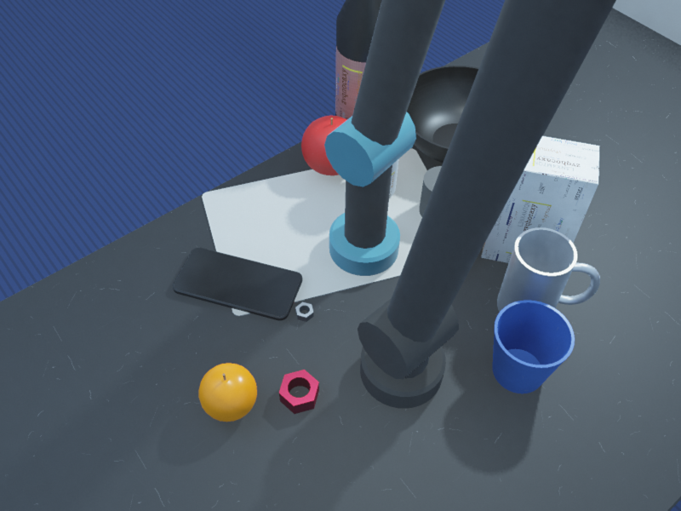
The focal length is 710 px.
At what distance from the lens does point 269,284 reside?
2.811 ft

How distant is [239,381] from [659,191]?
2.089 feet

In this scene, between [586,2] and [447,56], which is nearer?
[586,2]

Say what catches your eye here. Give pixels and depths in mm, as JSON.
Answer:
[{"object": "nut", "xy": [304, 307], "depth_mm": 843}, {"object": "box", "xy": [547, 195], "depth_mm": 790}, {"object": "cup", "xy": [529, 343], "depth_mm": 801}]

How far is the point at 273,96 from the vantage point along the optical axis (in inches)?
93.14

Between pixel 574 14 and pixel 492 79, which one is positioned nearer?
pixel 574 14

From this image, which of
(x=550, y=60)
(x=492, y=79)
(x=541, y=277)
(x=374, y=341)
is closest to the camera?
(x=550, y=60)

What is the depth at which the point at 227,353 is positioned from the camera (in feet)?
2.654

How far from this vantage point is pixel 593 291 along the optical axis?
801mm

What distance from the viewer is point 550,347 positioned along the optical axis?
77.8 centimetres

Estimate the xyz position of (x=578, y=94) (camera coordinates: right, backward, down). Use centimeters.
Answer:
(37.1, -110.3, -25.0)

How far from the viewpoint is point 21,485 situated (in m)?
0.711

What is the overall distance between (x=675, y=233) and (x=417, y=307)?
0.481 meters

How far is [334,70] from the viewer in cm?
245.8

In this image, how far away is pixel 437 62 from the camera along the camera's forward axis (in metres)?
2.492

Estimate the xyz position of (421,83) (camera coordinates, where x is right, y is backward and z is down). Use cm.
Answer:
(11.9, -103.1, -25.0)

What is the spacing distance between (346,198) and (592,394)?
13.78 inches

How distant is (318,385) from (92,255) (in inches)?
13.64
